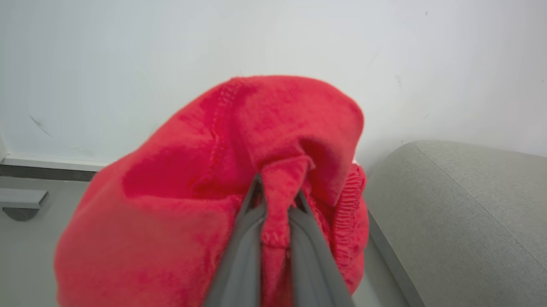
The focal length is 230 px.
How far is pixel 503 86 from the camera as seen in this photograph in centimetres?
70.5

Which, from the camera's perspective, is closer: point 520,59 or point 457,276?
point 457,276

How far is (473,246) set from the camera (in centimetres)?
40.7

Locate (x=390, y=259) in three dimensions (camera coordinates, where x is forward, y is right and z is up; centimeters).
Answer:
(59.2, 30.6, -27.6)

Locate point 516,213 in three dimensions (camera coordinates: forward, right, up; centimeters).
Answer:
(40.3, 44.1, -10.9)

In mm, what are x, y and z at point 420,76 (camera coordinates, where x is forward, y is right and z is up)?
(640, 406, 214)

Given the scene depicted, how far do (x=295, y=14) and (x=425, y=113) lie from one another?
1.667ft

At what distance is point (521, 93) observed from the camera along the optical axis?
0.735m

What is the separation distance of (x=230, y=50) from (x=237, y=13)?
0.242ft

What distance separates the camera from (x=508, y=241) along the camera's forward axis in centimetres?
37.7

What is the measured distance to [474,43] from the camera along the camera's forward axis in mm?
610

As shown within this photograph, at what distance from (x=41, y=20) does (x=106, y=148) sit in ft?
1.004

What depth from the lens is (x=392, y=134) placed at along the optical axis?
74.8 cm

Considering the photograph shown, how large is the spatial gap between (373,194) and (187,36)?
2.024 ft

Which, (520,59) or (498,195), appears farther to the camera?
(520,59)

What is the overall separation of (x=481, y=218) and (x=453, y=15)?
48.0 centimetres

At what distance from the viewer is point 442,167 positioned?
1.708ft

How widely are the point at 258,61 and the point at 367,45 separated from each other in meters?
0.268

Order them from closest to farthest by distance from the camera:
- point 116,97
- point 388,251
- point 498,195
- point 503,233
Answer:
point 503,233 < point 498,195 < point 116,97 < point 388,251

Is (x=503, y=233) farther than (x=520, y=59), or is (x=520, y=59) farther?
(x=520, y=59)

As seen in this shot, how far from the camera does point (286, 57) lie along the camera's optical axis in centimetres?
55.0

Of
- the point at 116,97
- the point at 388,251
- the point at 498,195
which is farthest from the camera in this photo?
the point at 388,251

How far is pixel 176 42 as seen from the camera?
1.610 ft
